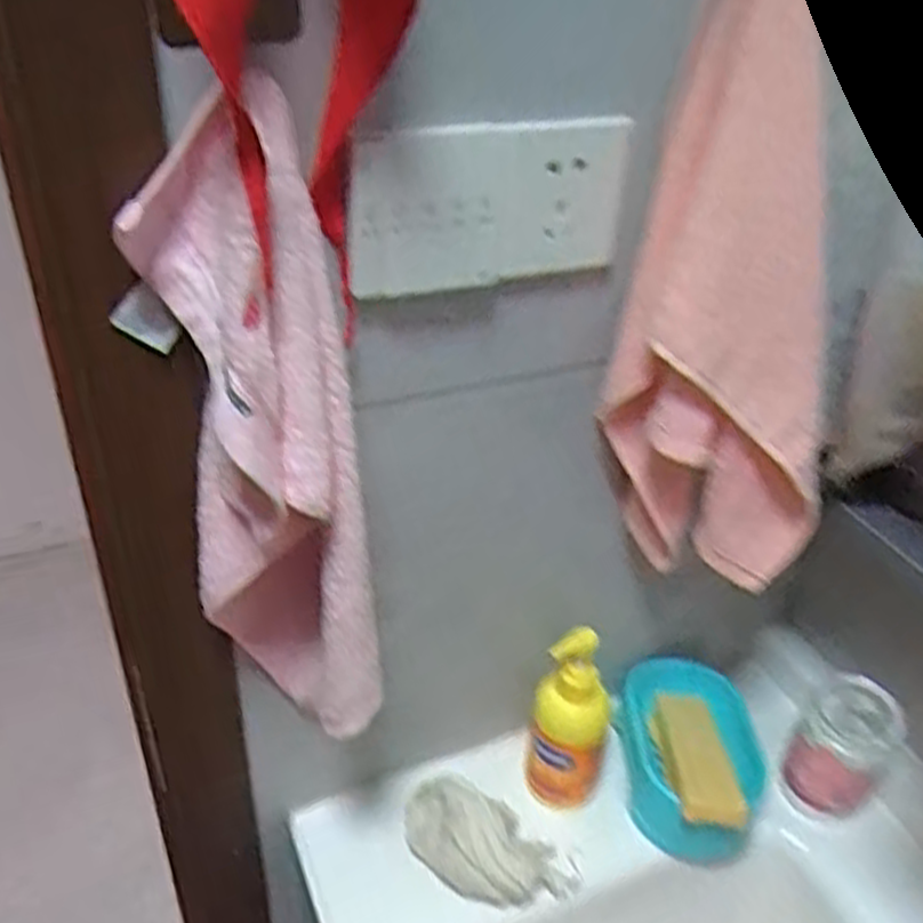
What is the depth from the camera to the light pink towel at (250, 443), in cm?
49.5
